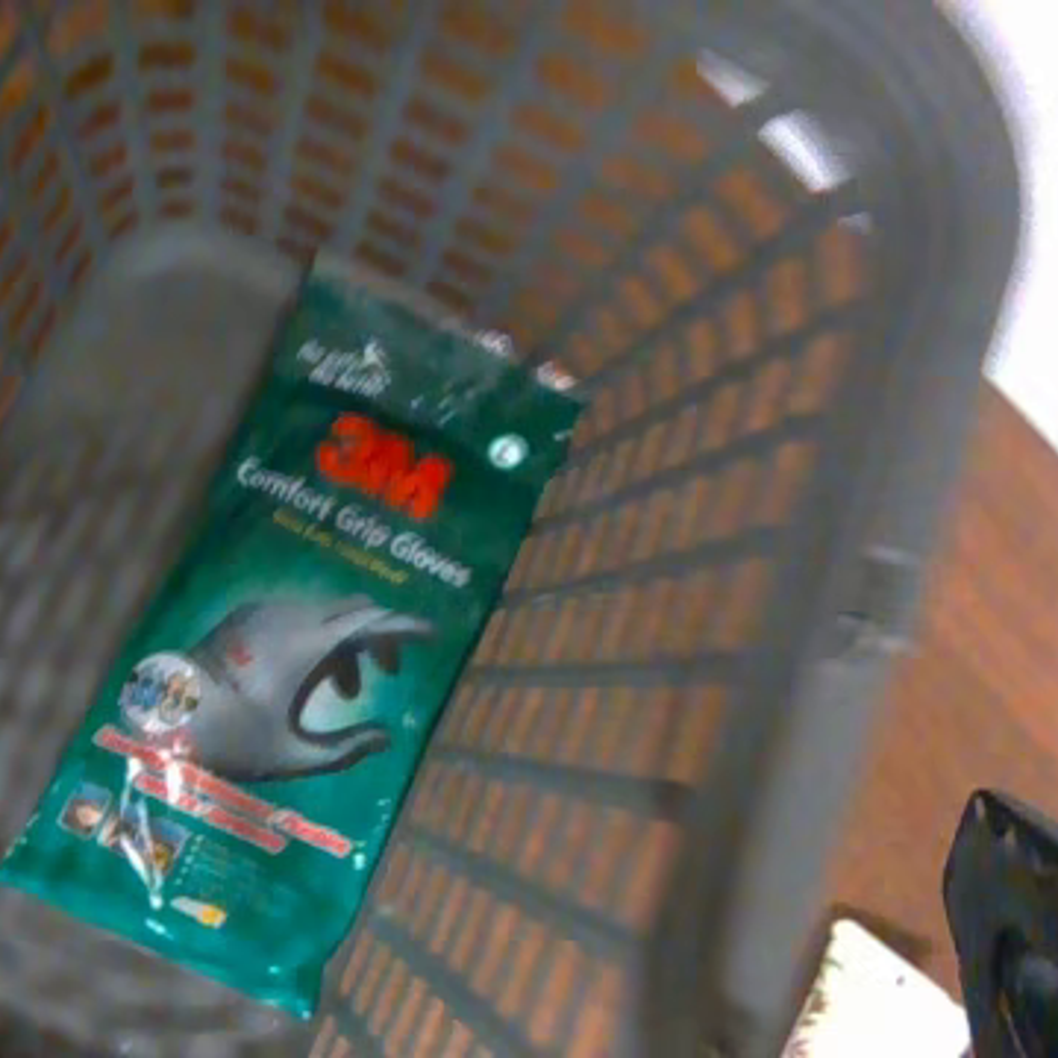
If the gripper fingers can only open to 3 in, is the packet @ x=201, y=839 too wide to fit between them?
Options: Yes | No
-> Yes
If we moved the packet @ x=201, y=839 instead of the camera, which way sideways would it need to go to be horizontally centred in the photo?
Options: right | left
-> right
